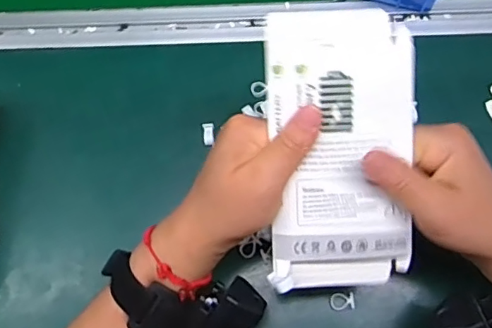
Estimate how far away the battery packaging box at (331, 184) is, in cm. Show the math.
Edge pixels: (338, 9), (343, 286)
True span ~ 17.2 cm
Apparent span = sqrt((343 - 338)**2 + (286 - 9)**2) = 277 px
Focal length ~ 530 px
Distance = focal length * true span / apparent span = 530 * 17.2 / 277 = 32.9 cm
